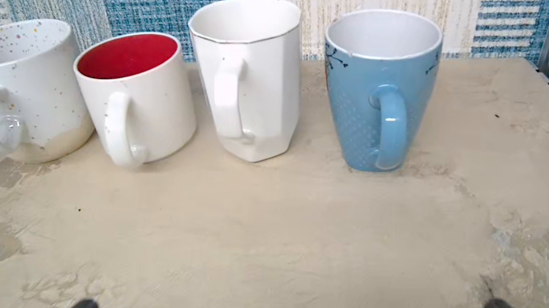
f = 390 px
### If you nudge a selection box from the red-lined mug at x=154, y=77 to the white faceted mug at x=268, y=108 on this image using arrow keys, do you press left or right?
Right

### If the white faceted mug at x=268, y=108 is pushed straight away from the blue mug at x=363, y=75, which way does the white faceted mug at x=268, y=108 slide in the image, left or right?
Left

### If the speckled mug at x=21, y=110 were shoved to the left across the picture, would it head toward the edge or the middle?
The edge

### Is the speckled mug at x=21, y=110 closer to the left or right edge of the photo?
Left

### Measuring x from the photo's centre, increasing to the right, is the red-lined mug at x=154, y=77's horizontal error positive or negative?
Negative

